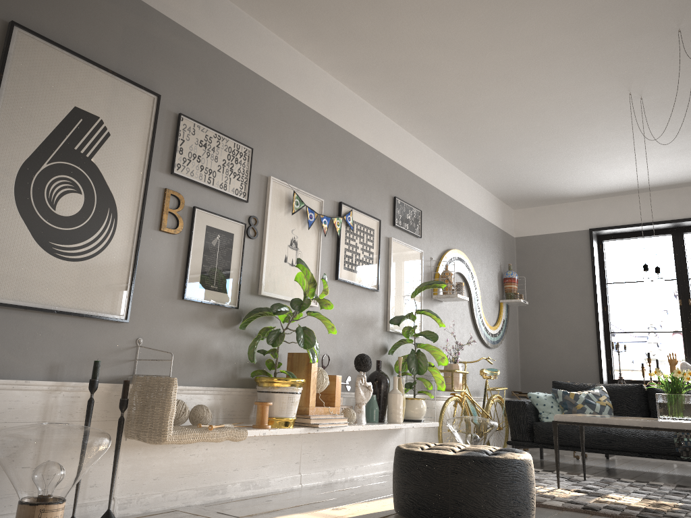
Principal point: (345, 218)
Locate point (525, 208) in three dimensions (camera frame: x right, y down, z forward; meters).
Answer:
(2.36, -0.13, 7.83)

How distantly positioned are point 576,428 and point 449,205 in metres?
2.43

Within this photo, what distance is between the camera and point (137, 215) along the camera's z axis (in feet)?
10.0

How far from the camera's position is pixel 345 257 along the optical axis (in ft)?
14.9

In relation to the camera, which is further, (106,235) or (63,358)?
(106,235)

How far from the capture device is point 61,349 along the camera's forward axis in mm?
2669

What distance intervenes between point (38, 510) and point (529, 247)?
6548 millimetres

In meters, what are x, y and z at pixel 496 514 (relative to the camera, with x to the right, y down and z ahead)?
(0.71, 1.38, 2.79)

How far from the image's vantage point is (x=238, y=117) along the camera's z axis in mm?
3800

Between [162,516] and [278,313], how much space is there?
1140 millimetres

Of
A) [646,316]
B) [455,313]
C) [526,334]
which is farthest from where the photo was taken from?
[646,316]

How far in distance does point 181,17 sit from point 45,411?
7.36ft

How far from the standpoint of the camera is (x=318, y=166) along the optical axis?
4448 millimetres

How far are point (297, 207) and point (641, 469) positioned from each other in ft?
14.1

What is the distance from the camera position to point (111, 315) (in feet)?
9.40

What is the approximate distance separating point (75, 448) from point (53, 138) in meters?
1.37

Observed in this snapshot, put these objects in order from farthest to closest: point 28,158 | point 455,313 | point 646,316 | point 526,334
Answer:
point 646,316
point 526,334
point 455,313
point 28,158

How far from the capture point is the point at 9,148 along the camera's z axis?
2.57 m

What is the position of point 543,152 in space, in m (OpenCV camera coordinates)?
(2.00, -0.67, 6.02)

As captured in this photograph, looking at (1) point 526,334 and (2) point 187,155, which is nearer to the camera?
(2) point 187,155

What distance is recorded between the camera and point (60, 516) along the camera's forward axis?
7.39 ft

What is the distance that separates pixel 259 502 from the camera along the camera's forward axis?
3271 mm

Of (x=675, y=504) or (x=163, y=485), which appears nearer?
(x=163, y=485)
